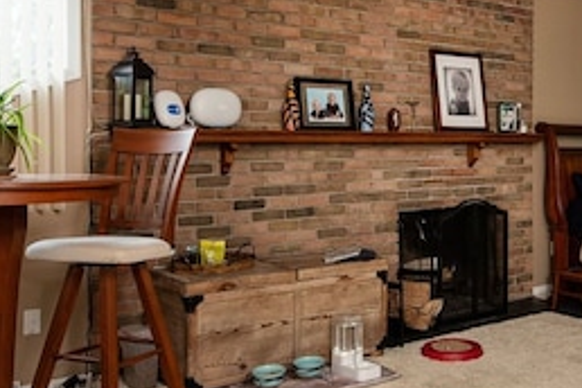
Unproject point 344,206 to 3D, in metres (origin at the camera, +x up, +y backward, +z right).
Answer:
(-0.07, -4.51, 0.33)

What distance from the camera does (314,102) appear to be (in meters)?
4.34

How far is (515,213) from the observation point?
205 inches

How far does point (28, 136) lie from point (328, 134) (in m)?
1.47

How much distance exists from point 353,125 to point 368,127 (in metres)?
0.10

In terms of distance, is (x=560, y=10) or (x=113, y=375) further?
(x=560, y=10)

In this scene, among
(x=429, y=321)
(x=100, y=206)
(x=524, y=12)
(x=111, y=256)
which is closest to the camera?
(x=111, y=256)

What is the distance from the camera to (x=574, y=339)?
161 inches

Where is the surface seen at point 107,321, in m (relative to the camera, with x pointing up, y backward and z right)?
(-0.42, -2.75, -0.59)

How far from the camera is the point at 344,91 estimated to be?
4453 millimetres

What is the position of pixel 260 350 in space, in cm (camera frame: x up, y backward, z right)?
(-72, -360, -12)

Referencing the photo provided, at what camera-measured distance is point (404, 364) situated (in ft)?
12.5

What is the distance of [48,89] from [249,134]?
3.01 feet

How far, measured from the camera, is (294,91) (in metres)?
4.29

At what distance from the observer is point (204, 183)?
13.3 ft

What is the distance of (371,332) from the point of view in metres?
3.89

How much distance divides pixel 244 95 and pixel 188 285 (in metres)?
1.21

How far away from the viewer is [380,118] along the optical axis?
4.64 metres

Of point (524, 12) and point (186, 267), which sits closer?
point (186, 267)

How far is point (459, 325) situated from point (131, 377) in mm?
1892

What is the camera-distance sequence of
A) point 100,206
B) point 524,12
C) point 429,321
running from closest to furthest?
point 100,206
point 429,321
point 524,12

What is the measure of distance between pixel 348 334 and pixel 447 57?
2.12 m

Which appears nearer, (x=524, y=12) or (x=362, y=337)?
(x=362, y=337)
